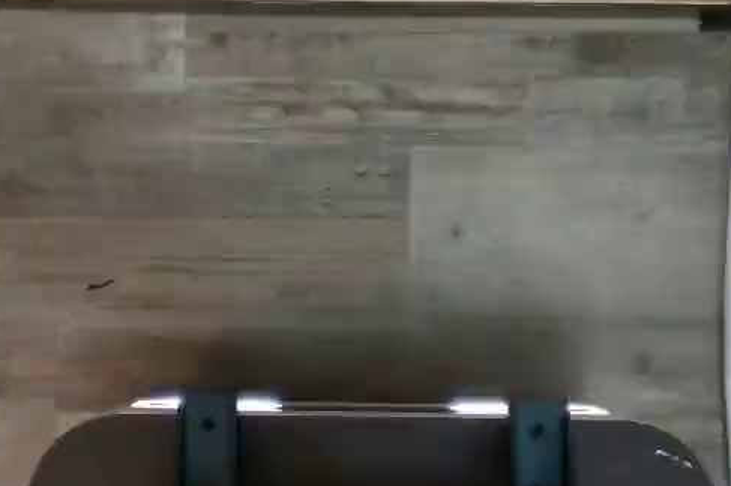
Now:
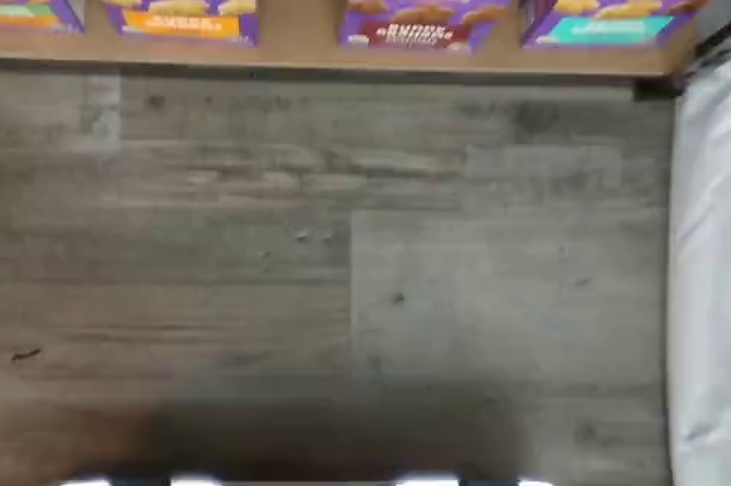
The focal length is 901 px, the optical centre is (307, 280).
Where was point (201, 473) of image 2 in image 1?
[266, 392]
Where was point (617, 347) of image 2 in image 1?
[676, 280]
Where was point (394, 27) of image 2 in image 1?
out of view
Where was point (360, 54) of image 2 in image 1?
out of view
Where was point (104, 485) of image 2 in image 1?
[176, 400]
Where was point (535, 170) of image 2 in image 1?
[596, 103]
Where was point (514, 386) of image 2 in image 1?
[570, 318]
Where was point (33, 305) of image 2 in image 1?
[105, 237]
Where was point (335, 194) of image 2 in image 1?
[395, 129]
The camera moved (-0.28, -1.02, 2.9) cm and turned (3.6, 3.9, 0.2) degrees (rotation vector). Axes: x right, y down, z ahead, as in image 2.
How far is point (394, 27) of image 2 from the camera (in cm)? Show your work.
Same point in image 1: out of view, so can't triangulate
Depth ≈ 84.8 cm
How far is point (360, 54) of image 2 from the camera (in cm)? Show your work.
Same point in image 1: out of view, so can't triangulate
Depth ≈ 91.4 cm
